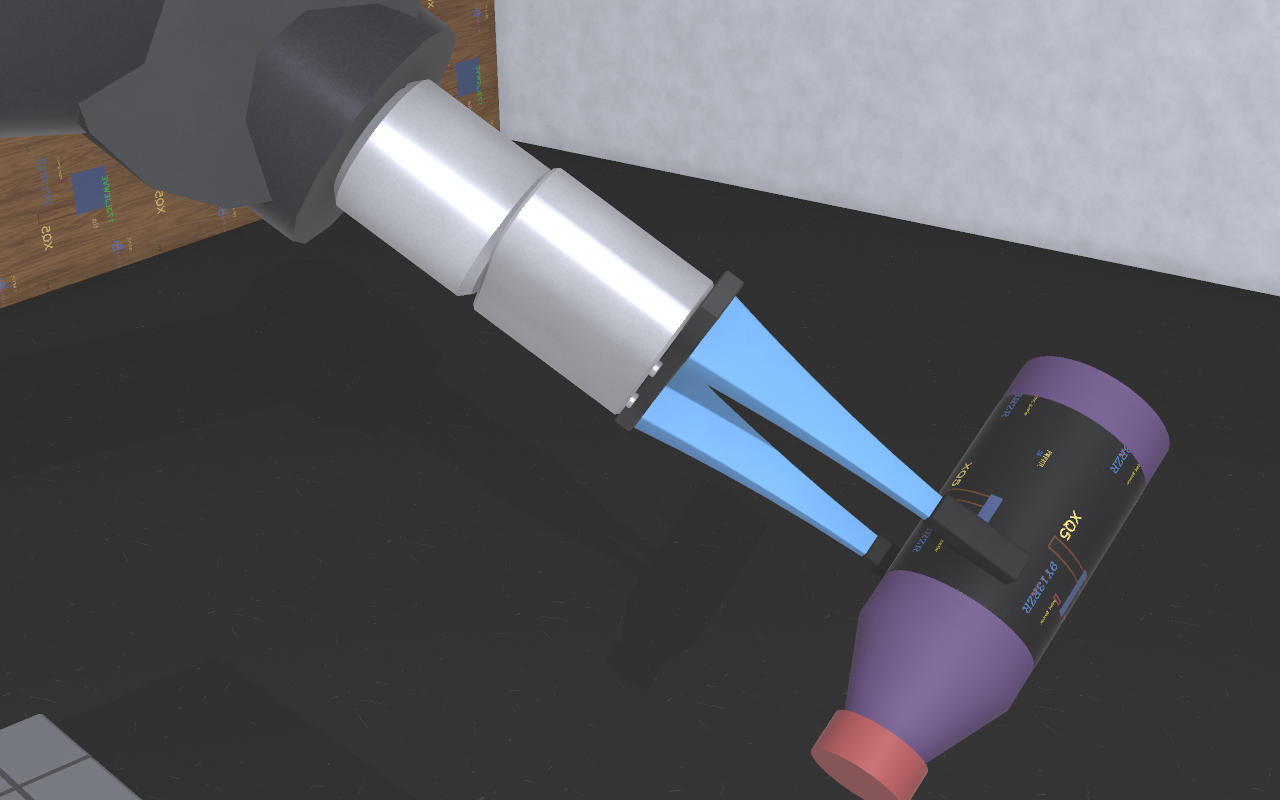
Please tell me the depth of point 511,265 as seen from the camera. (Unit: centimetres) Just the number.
51

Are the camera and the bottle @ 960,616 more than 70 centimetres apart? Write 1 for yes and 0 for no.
0

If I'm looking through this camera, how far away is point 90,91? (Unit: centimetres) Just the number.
48

